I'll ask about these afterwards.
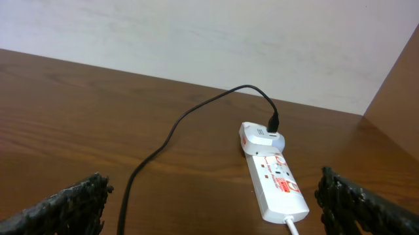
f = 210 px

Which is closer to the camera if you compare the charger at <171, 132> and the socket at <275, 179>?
the socket

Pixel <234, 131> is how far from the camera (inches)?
17.4 in

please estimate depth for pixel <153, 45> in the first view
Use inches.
22.0 in

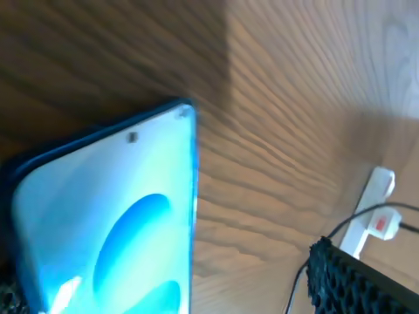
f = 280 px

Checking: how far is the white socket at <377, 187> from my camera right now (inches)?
18.5 in

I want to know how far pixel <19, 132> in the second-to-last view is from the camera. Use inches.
12.8 in

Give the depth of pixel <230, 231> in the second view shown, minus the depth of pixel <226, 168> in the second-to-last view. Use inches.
-6.5 in

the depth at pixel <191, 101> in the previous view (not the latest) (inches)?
20.5 in

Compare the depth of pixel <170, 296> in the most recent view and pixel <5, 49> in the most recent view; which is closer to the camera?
pixel <5, 49> in the most recent view

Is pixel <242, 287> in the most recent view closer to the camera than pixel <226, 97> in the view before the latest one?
yes

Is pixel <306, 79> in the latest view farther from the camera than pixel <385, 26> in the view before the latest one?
no

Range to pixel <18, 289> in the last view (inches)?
2.7 in

